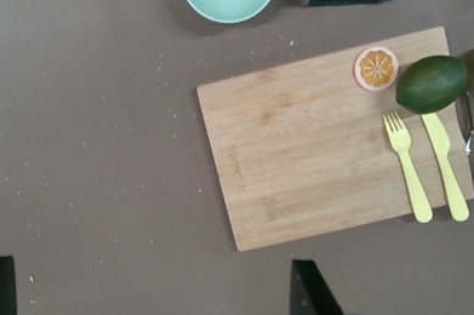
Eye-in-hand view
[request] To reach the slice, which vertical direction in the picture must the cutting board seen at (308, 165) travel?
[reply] up
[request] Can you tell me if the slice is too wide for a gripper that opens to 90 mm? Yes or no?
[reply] No
